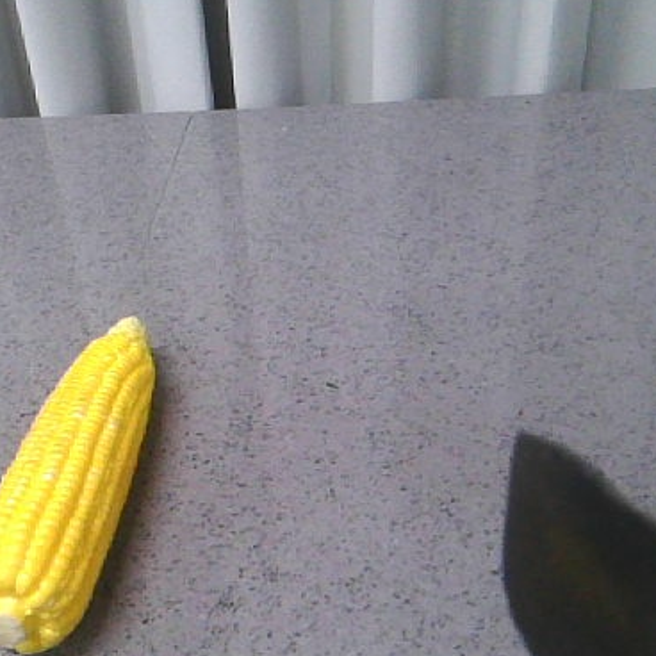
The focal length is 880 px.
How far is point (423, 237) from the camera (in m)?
0.55
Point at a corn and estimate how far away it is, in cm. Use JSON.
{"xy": [40, 541], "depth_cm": 31.3}
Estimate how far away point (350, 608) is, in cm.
33.4
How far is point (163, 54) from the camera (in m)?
0.74
